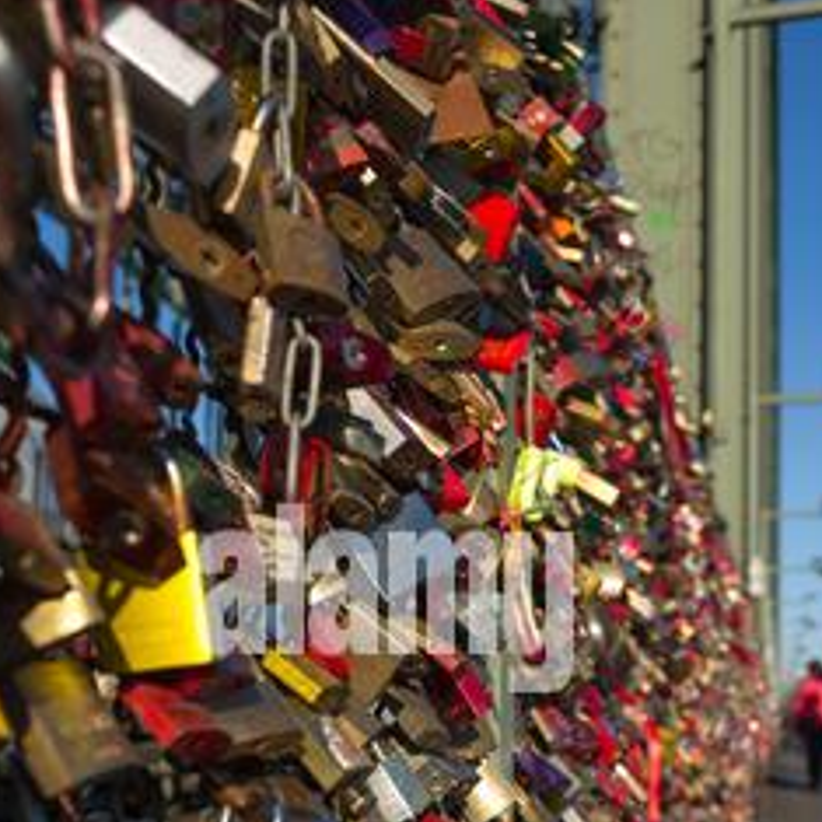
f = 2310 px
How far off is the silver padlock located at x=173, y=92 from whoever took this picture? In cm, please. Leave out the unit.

52.2

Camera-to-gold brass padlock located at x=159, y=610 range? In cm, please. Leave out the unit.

55.2

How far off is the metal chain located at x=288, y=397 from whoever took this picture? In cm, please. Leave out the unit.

61.2

